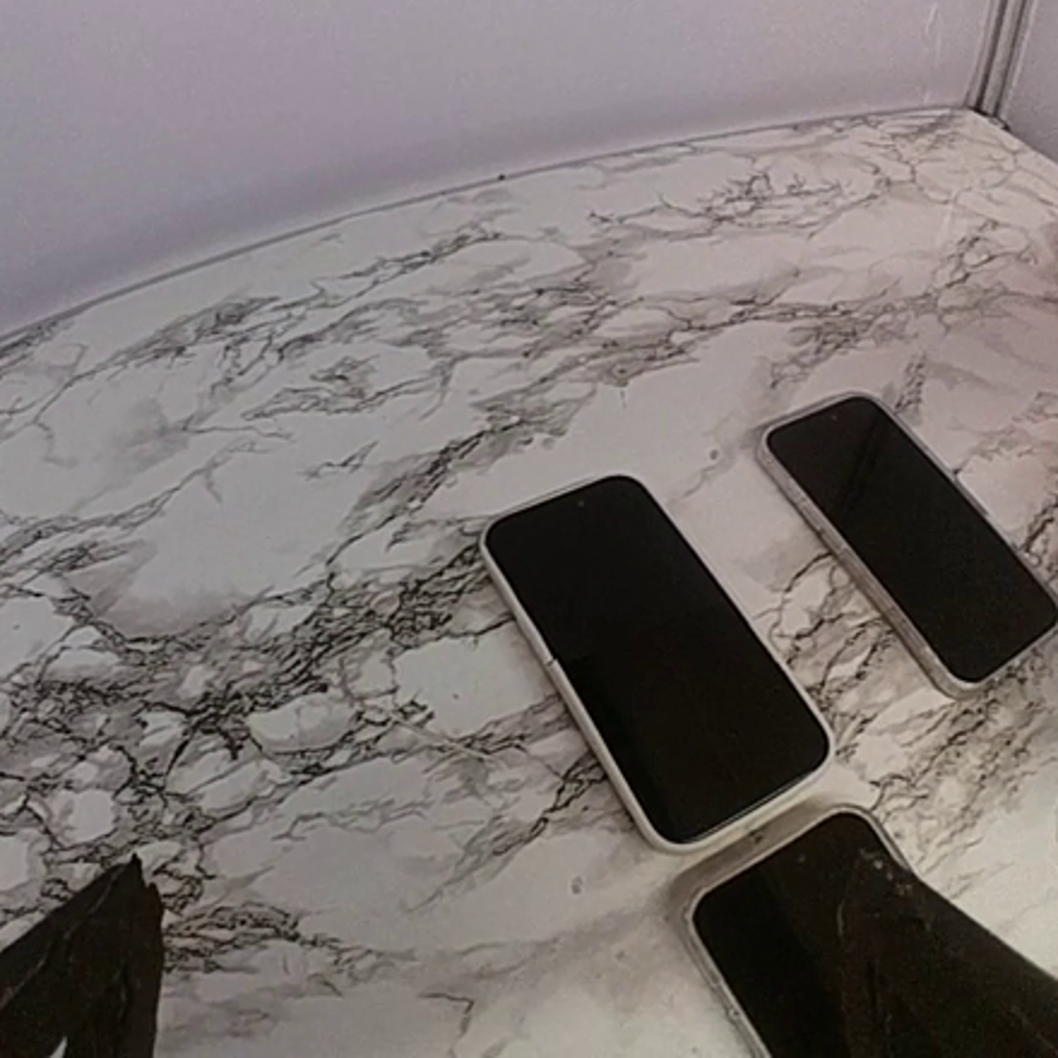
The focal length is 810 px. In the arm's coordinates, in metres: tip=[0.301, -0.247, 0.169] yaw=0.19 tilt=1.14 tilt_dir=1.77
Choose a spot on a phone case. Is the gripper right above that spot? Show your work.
Phone case: at (741, 823)
Where the gripper would land: (519, 1012)
Gap right in the picture ≈ 0.074 m
Gap up in the picture ≈ 0.056 m
Picture right, in the arm's axes = (cos(yaw), sin(yaw)) = (cos(0.19), sin(0.19)) = (0.982, 0.189)
Picture up, in the arm's axes = (-sin(yaw), cos(yaw)) = (-0.189, 0.982)
Move = gap right × picture right + gap up × picture up = 0.074 × (0.982, 0.189) + 0.056 × (-0.189, 0.982) = (0.062, 0.069) m
Target = tip + move = (0.301, -0.247) + (0.062, 0.069) = (0.363, -0.178) m
Length of the move = √(0.062² + 0.069²) = 0.093 m
Lined up (within 0.02 m)? 0.093 ≥ 0.02, so no
